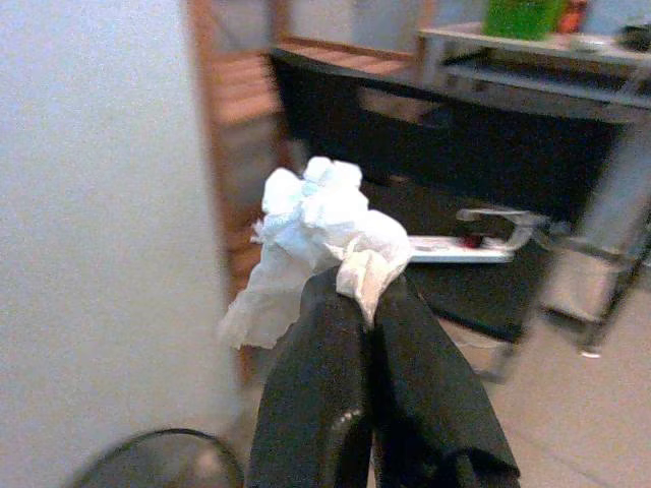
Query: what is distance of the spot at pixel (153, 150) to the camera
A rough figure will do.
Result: 0.48 m
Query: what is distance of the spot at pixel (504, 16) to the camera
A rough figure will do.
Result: 0.87 m
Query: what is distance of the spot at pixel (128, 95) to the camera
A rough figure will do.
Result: 0.43 m
